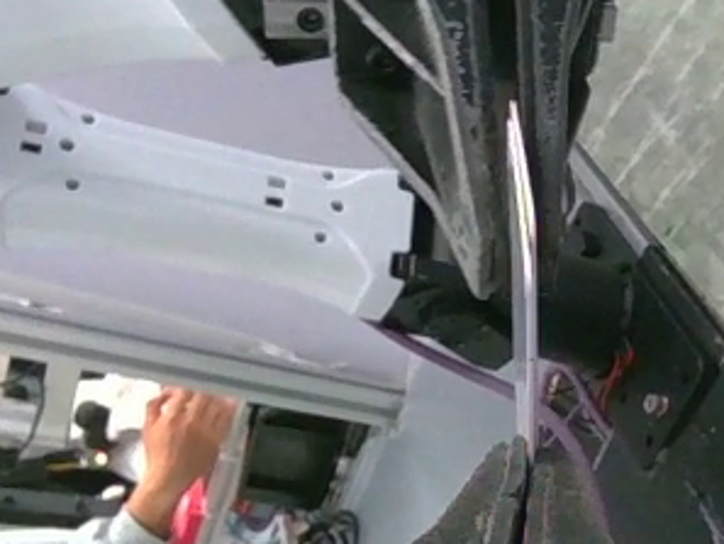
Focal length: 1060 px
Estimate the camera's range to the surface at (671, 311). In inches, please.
21.6 inches
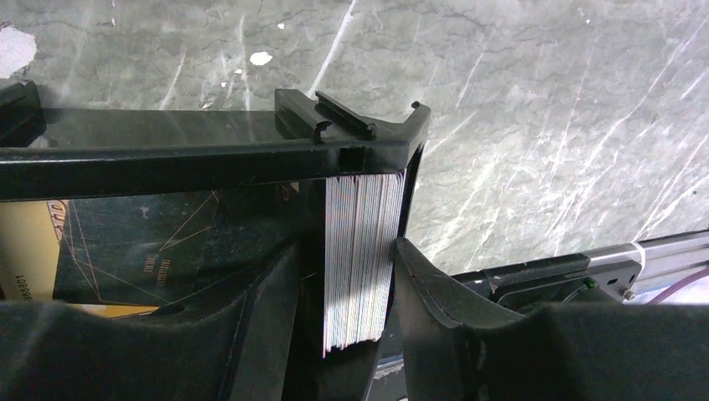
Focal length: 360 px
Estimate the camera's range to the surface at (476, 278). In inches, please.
10.9 inches
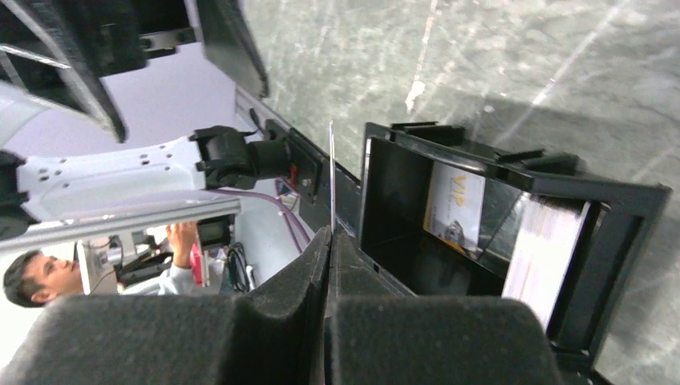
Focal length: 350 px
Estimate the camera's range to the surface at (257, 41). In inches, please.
25.3 inches
